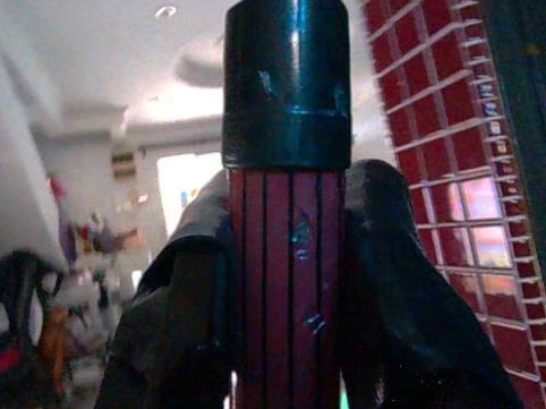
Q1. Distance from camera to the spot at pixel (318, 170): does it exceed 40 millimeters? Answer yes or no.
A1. yes

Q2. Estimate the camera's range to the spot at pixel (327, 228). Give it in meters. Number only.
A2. 0.073

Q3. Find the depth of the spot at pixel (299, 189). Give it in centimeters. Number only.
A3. 7.1

